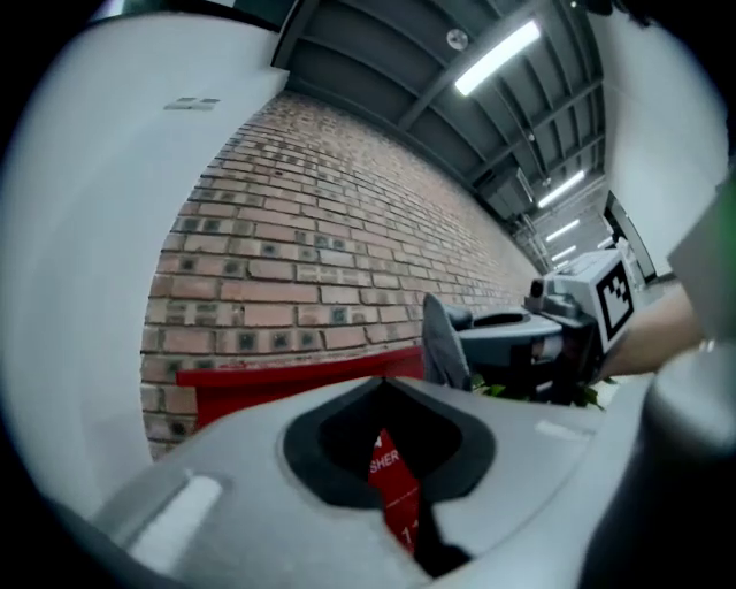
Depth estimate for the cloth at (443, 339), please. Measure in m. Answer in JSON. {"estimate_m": 0.115}
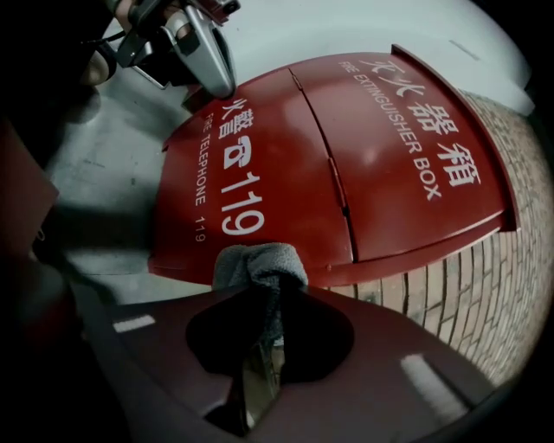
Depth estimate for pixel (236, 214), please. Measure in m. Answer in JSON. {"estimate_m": 0.133}
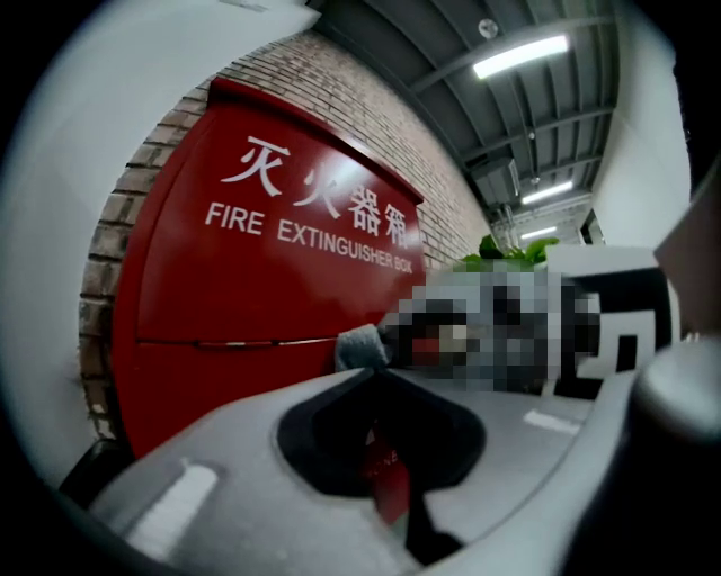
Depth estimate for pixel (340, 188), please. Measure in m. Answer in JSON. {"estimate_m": 0.169}
